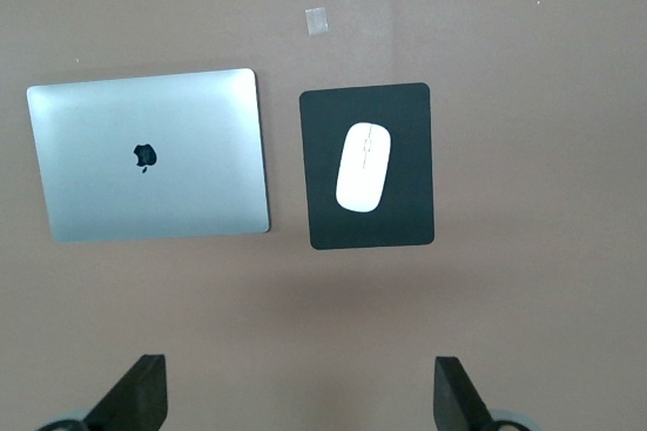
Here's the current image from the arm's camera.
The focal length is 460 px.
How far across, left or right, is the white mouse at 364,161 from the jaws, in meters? 0.053 meters right
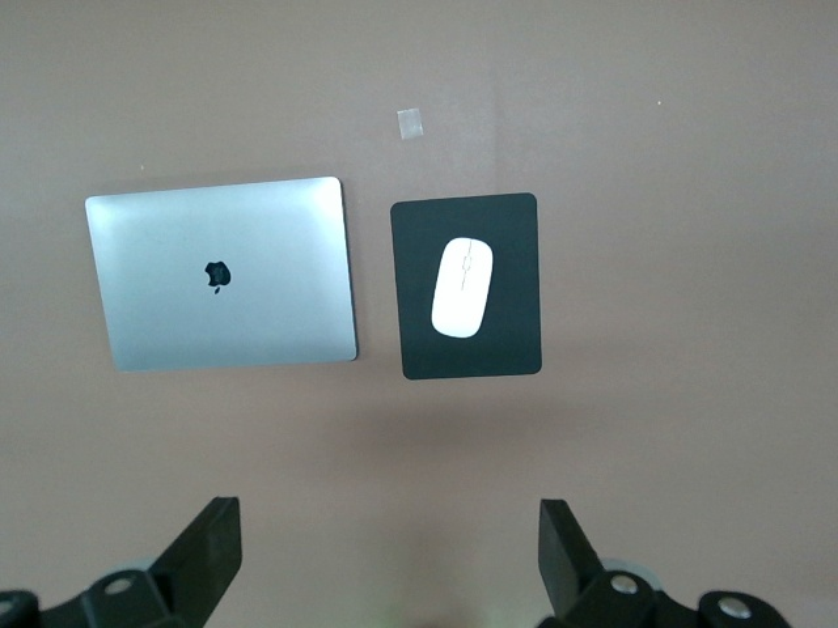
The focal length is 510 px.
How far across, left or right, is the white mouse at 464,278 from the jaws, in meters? 0.056 meters right
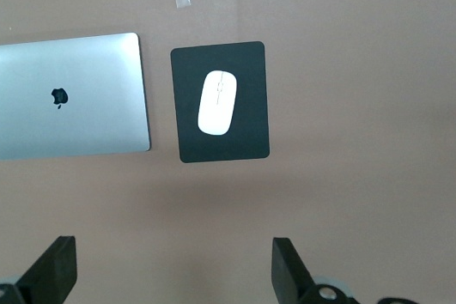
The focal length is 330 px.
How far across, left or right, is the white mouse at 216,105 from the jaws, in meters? 0.047 meters right
